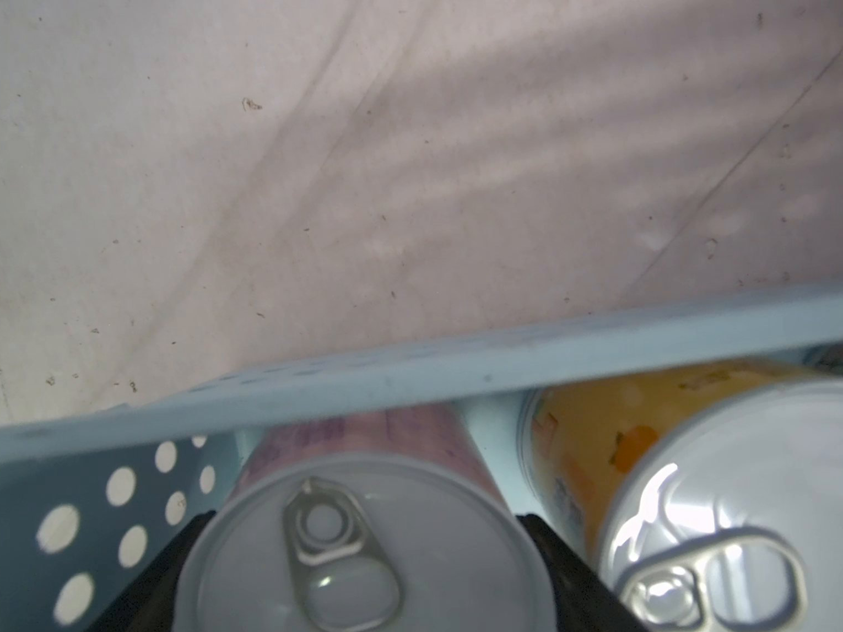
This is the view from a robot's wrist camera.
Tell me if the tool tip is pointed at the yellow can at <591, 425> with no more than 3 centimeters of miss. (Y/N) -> N
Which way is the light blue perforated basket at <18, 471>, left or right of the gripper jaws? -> left
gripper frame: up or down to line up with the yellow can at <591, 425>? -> up
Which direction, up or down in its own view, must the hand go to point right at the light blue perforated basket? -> up
